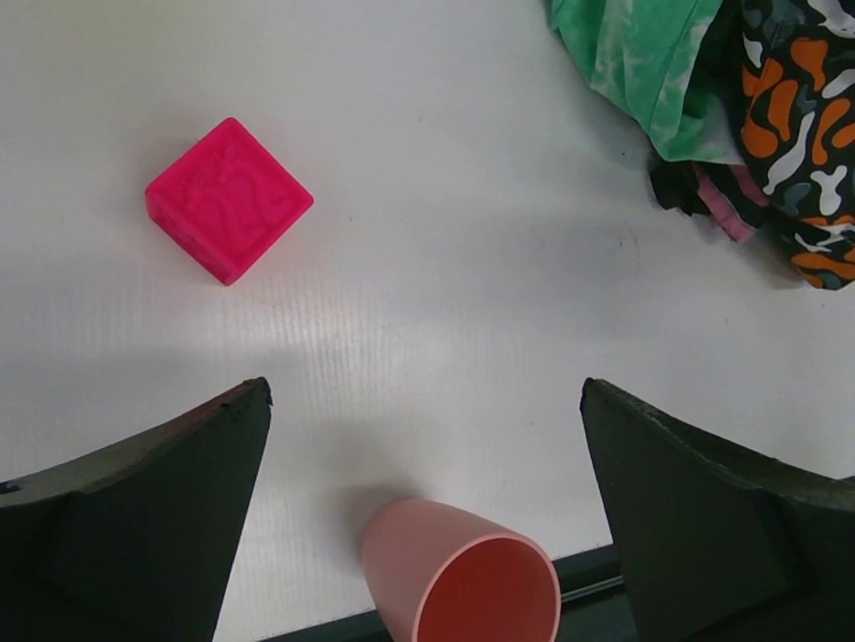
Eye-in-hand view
With respect to the gripper, is the cloth at pixel x=633, y=50 located on the left or on the right?
Right.
Sideways move to line up with the bright pink cube at pixel x=223, y=201, please.
8.9 centimeters left.
How far ahead of your fingertips is the cloth at pixel x=633, y=50, counting only the way the gripper faces?
Approximately 27.0 centimeters.
how far from the salmon-pink cup at pixel x=425, y=591 are the gripper tips right now
Approximately 10.9 centimeters.
fingertips to the bright pink cube at pixel x=223, y=201, forward component along the tool axis only?
Approximately 10.6 centimeters.
